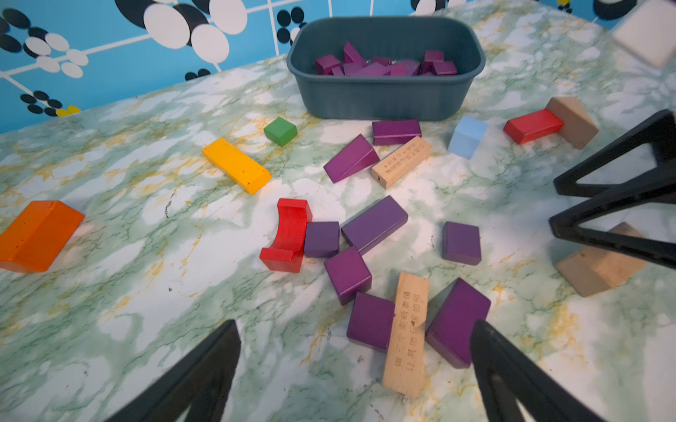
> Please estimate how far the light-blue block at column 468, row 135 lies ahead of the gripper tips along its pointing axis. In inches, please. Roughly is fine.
8 inches
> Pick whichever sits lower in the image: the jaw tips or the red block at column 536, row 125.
the jaw tips
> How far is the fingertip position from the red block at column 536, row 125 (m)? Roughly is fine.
0.33 meters
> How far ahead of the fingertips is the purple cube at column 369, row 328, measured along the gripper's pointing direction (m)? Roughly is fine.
0.05 meters
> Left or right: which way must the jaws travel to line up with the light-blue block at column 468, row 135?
right
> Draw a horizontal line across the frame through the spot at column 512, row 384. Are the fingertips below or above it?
above
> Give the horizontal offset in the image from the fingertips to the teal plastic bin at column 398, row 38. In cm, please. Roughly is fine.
8 centimeters to the right
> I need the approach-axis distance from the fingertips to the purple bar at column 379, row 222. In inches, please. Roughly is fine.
5 inches
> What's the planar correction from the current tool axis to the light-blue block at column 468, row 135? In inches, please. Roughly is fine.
5 inches to the right / 1 inch up
